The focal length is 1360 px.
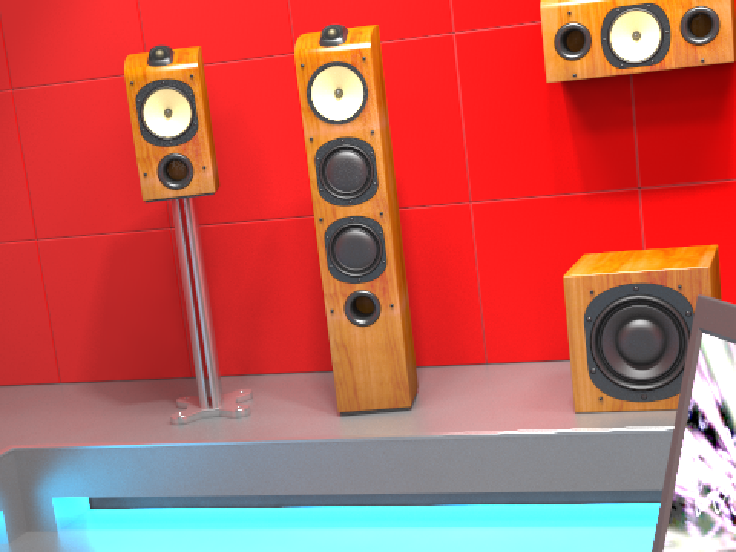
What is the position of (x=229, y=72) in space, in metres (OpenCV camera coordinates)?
(-0.43, -0.63, 4.27)

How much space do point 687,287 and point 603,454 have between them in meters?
0.46

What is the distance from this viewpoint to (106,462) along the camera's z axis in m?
3.73

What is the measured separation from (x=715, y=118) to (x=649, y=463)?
111cm

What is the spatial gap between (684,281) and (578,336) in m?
0.30

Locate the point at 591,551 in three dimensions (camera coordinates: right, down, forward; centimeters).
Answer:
(53, 65, 320)

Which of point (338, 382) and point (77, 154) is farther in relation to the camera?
point (77, 154)

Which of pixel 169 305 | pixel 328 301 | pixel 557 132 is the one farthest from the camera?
pixel 169 305

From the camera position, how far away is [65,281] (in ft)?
15.0

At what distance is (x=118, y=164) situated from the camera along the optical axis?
14.6 ft

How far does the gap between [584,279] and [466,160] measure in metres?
0.79

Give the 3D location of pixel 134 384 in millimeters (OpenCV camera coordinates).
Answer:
(-779, 360, 4501)

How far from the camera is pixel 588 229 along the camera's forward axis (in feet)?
13.2

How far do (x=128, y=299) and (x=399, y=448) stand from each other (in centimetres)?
142

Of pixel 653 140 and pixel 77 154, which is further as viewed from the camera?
pixel 77 154

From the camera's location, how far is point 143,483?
3.71 m

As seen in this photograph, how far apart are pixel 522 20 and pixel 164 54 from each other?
1033 millimetres

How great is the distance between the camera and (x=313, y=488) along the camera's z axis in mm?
3557

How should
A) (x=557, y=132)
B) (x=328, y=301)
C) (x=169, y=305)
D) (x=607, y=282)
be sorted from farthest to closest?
(x=169, y=305) → (x=557, y=132) → (x=328, y=301) → (x=607, y=282)

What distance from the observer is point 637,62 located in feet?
12.0

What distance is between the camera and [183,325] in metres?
4.47

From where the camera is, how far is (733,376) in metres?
0.95

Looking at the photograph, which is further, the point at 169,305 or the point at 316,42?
the point at 169,305
